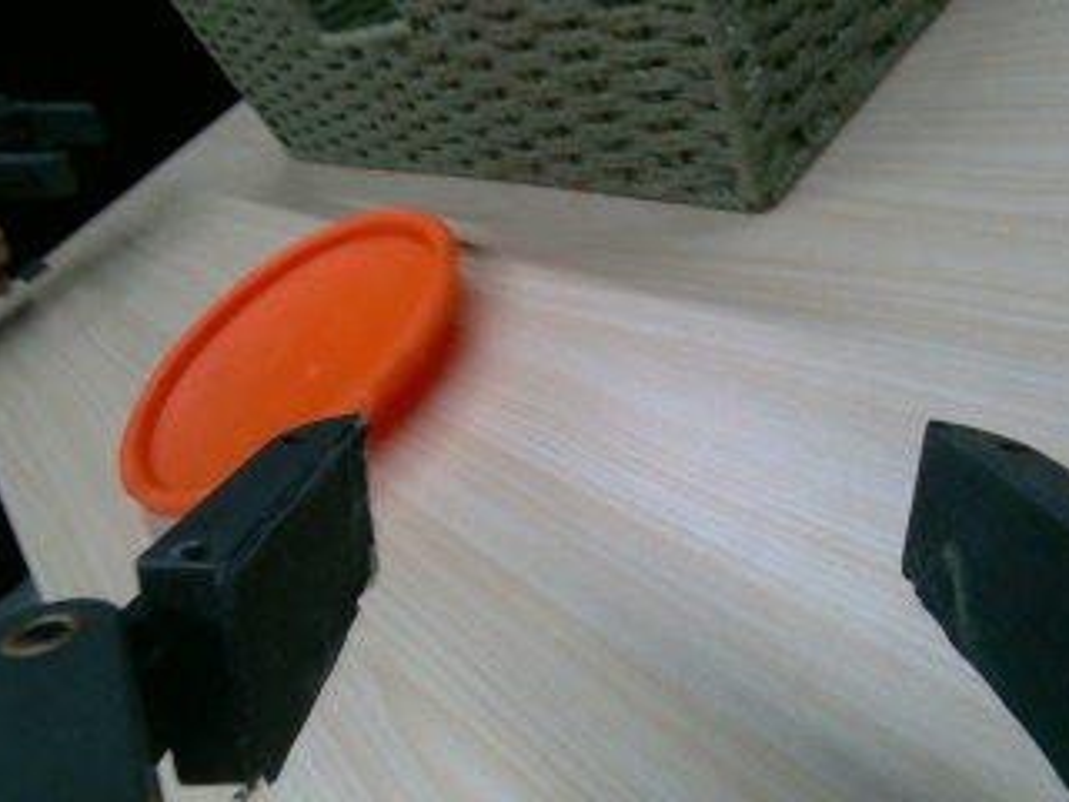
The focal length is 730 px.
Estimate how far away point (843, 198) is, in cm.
22.3
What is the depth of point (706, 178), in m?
0.238
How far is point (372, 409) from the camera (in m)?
0.223
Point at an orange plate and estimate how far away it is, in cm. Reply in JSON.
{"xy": [305, 352], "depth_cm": 29.3}
